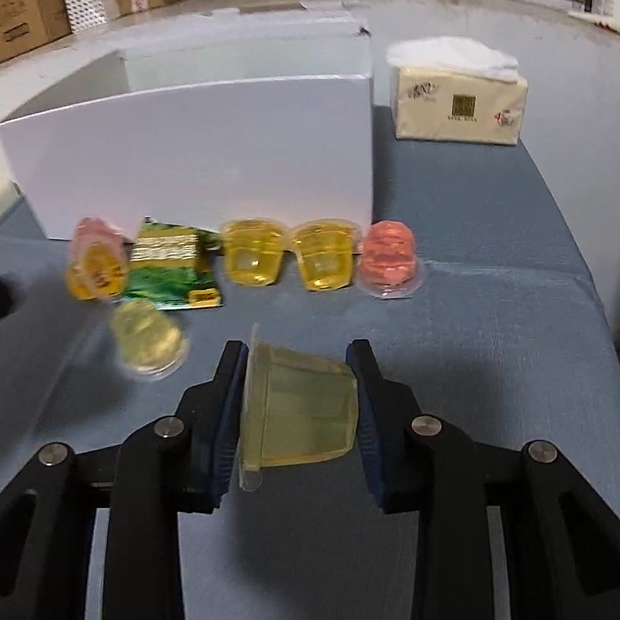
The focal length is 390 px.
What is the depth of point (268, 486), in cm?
15.4
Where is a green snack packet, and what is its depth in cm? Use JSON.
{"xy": [171, 271], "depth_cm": 24.0}
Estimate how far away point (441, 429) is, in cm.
7.2
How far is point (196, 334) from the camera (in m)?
0.222
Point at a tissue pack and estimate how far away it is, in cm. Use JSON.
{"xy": [457, 99], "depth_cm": 33.4}
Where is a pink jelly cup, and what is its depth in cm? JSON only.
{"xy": [388, 261], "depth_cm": 22.2}
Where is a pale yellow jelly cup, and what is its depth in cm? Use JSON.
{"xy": [298, 411], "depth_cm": 9.6}
